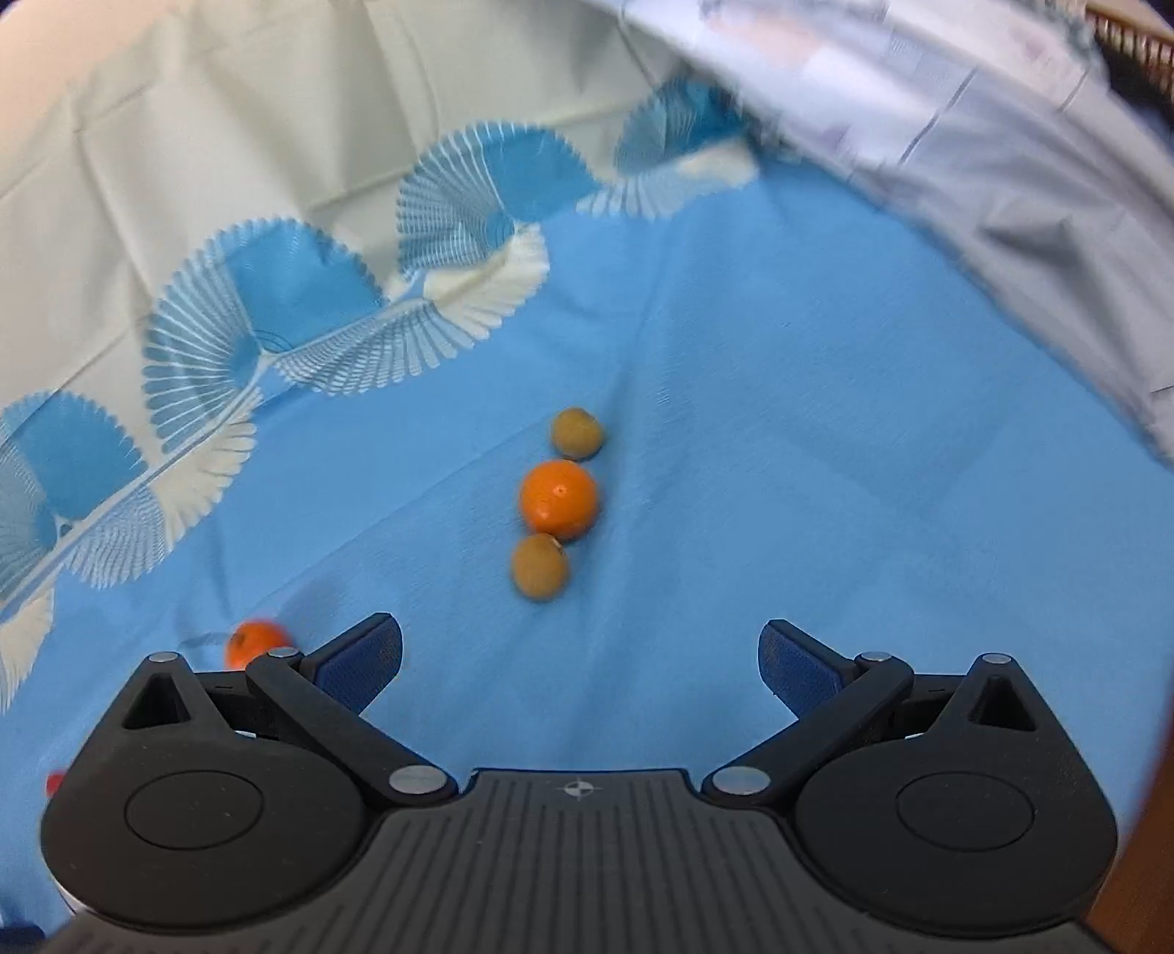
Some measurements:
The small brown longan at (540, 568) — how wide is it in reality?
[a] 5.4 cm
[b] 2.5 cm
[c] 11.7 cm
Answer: b
